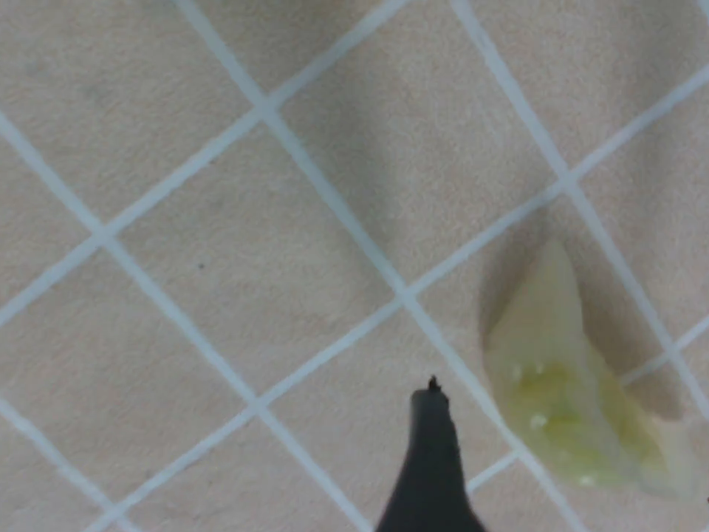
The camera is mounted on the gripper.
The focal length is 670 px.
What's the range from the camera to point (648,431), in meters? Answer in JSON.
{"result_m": 0.15}
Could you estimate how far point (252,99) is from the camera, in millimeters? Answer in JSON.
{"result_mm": 130}
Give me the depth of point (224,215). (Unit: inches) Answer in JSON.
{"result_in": 5}
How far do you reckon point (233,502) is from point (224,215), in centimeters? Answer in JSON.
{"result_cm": 7}
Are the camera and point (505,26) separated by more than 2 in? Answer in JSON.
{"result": true}
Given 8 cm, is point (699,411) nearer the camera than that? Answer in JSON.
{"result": false}
